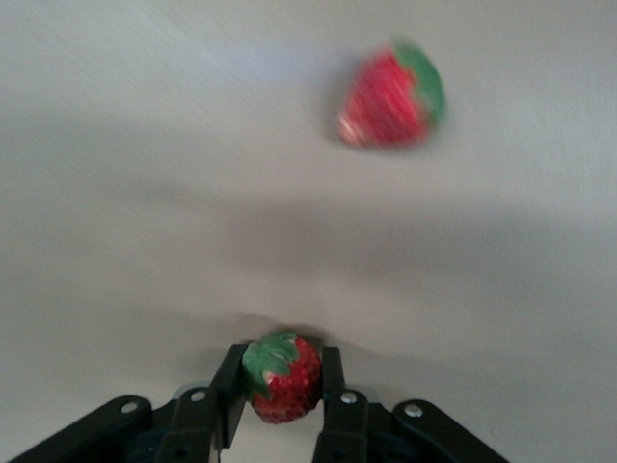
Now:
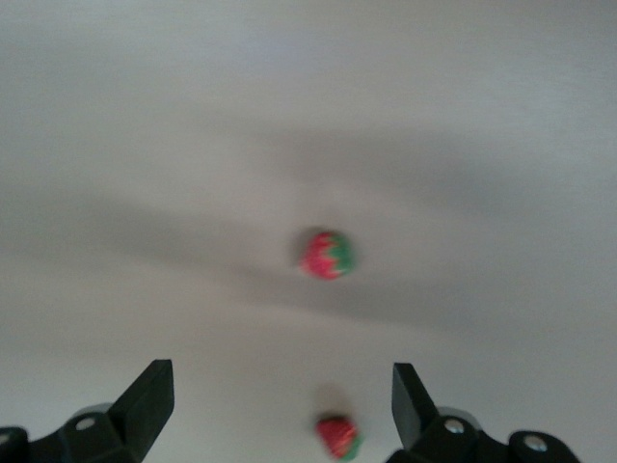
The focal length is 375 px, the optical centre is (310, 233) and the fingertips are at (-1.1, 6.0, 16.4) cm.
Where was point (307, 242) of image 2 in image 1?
[351, 77]
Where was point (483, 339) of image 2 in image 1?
out of view
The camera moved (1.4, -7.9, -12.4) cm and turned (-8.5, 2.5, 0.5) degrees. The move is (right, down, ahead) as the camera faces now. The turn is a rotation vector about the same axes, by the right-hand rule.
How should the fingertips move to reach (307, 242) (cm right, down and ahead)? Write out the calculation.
Match in image 1: (351, 77)
Lens distortion: small
With the camera's turn undone = (351, 77) rotated by (8.5, -2.5, -0.5) degrees = (335, 7)
Shift in y = 7 - 242 = -235 px
Pixels from centre = 7 - 233 = -226 px
Depth = (focal length * move down - pixels from centre * move ahead) / shift = (375 * (-7.9) - (-226) * (-12.4)) / (-235) = (-2962.5 - 2802.4) / (-235) = -5764.9 / (-235) = 24.5 cm
Right of the camera = (x - centre x) * depth / focal length = (307 - 310) * 24.5 / 375 = -0.2 cm
Down from the camera = (y - centre y) * depth / focal length = (242 - 233) * 24.5 / 375 = 0.6 cm
From the fingertips = (right, down, depth) - fingertips = (-0.2, 0.6, 24.5) - (-1.1, 6.0, 16.4) = (0.9, -5.4, 8.1) cm
Between the fingers? no
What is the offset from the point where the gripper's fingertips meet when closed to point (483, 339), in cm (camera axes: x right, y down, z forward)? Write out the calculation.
Match in image 1: out of view, so can't triangulate
Estimated depth ≈ 28.6 cm
Right of the camera ≈ 13.3 cm
Down from the camera ≈ 8.2 cm
From the fingertips = (right, down, depth) - fingertips = (13.3, 8.2, 28.6) - (-1.1, 6.0, 16.4) = (14.4, 2.2, 12.2) cm
Between the fingers? no
